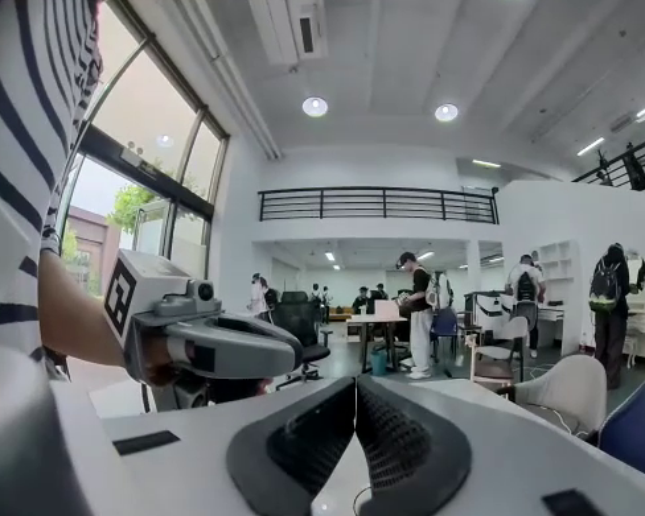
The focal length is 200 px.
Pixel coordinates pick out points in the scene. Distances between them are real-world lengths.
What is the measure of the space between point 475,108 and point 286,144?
16.697 ft

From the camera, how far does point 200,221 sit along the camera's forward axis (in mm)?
3388

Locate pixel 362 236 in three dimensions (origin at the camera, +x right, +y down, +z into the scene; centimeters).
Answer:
(83.9, -45.5, 413.0)

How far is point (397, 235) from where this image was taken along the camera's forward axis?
4.035m

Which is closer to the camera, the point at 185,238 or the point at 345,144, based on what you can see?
the point at 185,238

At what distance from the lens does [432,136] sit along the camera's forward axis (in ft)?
14.047

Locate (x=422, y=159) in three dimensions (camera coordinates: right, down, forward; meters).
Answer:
(2.397, -2.550, 4.353)

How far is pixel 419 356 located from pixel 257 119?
5137 millimetres

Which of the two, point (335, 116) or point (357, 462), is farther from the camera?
point (335, 116)

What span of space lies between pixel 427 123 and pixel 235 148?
467.4cm

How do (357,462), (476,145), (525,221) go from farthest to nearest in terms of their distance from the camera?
(476,145), (525,221), (357,462)

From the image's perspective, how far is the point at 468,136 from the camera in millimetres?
4156

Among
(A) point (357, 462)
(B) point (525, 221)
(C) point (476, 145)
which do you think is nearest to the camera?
(A) point (357, 462)

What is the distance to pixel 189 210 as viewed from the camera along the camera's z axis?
3.041 m

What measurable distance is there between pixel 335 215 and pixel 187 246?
2.939 meters

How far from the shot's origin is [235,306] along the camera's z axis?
3646mm

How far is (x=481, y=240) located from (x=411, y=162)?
253.5 cm

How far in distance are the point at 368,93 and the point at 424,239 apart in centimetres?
365.3

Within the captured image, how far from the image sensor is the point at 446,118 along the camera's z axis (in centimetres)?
331.9

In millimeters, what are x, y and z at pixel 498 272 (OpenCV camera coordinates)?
(6635, 420, 5755)

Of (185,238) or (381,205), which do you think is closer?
(185,238)

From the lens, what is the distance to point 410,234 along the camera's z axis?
399.6 centimetres

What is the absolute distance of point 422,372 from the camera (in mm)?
2163
